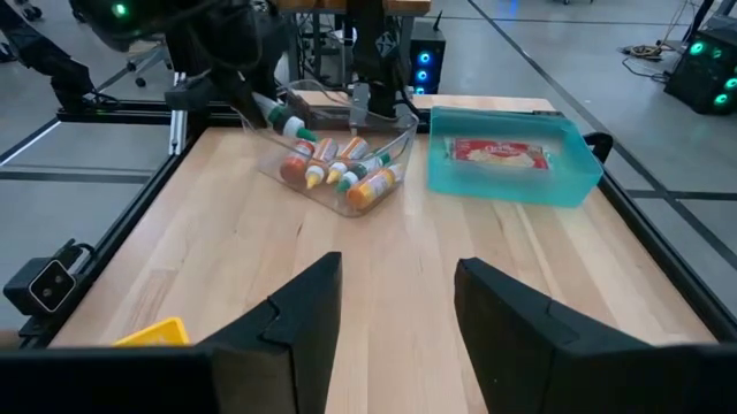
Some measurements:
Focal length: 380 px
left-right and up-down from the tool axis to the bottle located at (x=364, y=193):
0.6 inches to the left and 4.6 inches down
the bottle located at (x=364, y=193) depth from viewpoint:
21.0 inches
